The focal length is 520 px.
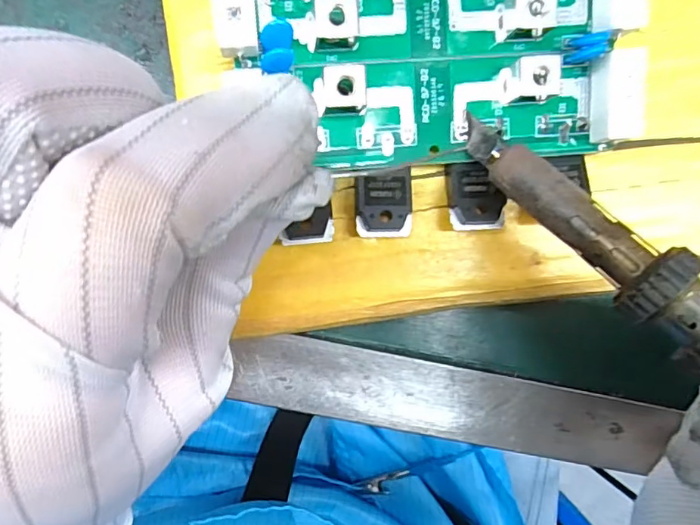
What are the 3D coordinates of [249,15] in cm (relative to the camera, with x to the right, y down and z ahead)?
(-2.5, -5.9, 12.9)

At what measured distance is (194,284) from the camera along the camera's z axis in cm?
10.4

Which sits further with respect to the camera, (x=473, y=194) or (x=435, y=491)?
(x=435, y=491)

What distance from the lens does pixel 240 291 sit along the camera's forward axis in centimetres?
11.0

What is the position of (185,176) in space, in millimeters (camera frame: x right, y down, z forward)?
(-25, -13, 78)

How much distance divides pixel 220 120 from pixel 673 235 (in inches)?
5.64

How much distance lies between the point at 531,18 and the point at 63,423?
0.140 m

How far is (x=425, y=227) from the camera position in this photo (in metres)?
0.155

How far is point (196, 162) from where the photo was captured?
8.0cm

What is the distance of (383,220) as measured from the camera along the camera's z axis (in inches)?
5.75

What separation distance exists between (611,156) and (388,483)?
24.7 cm

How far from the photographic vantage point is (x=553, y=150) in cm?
15.3

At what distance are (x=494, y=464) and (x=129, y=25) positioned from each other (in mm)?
296

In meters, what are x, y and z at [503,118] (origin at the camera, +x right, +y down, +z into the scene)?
(0.041, -0.039, 0.150)

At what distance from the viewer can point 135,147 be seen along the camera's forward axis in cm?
7.6

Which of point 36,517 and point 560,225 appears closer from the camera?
point 36,517

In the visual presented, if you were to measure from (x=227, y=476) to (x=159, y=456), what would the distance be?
22.5 centimetres

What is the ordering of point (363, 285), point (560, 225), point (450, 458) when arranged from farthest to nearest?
point (450, 458) → point (363, 285) → point (560, 225)

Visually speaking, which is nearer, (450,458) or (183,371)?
(183,371)

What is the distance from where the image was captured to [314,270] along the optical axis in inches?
5.96

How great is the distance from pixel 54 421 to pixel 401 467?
28.7 cm

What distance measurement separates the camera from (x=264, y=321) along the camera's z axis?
150mm

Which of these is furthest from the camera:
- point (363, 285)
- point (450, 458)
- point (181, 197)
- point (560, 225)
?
point (450, 458)
